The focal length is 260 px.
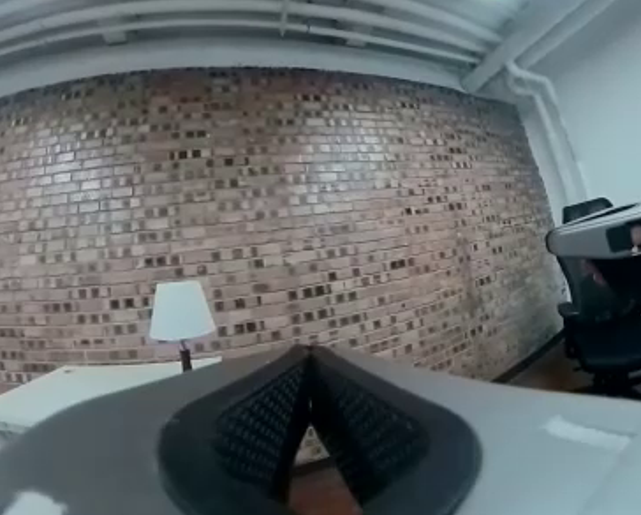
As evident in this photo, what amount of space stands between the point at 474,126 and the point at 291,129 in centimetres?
161.7

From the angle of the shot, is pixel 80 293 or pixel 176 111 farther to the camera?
pixel 176 111

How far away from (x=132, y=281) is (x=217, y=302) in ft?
1.375

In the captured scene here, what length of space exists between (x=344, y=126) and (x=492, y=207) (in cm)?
132.1

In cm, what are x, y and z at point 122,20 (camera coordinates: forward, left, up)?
(90.0, 111.9, 129.7)

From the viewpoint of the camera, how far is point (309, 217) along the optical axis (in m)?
1.392

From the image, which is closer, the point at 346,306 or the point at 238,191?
the point at 238,191

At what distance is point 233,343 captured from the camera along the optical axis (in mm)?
1224

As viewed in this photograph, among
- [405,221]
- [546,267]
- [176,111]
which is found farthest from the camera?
[546,267]

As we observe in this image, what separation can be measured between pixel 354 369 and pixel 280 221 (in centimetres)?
128.7

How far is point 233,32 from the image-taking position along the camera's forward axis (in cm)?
132.7

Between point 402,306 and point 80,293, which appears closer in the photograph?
point 80,293

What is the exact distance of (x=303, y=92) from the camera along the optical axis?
144.9cm

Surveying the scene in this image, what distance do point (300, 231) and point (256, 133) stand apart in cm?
60.8

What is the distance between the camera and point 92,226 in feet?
3.422

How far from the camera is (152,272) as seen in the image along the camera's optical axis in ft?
3.709

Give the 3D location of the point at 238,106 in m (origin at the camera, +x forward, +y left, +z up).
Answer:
(1.315, 0.466, 0.852)

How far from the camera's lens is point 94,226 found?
1.046 m

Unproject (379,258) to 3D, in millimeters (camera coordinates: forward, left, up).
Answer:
(1502, -335, -9)

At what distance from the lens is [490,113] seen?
2.025 m

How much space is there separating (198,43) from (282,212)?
1.257 metres

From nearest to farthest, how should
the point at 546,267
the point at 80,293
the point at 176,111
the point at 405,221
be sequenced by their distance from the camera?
the point at 80,293 < the point at 176,111 < the point at 405,221 < the point at 546,267

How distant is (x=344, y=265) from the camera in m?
1.430
